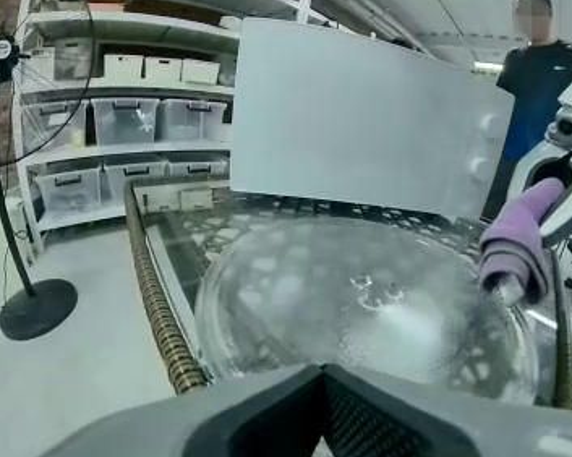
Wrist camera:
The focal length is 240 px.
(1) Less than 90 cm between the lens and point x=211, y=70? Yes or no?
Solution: no
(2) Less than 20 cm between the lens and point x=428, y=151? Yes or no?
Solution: no
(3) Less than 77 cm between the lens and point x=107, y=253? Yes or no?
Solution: no
